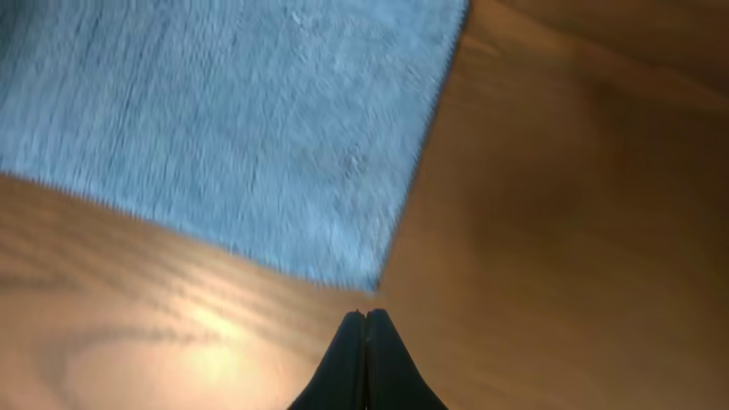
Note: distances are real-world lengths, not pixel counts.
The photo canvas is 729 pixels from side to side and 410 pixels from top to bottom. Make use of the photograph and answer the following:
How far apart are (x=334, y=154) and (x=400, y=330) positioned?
92mm

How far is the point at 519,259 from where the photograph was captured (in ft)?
0.58

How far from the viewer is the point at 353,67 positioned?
180mm

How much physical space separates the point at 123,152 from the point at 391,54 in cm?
14.4

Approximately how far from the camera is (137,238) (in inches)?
7.44

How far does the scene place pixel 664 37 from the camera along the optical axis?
0.568 ft

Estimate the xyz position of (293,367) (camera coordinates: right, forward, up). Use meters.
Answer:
(-0.034, 0.183, -0.082)

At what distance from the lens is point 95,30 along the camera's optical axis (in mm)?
190

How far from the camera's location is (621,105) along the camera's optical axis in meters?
0.17

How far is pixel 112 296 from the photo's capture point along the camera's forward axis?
0.19 metres

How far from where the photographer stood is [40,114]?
19.2 centimetres

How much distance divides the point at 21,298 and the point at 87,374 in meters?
0.05

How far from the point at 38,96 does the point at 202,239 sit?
0.380ft

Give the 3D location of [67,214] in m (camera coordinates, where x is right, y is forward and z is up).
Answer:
(-0.154, 0.192, -0.006)
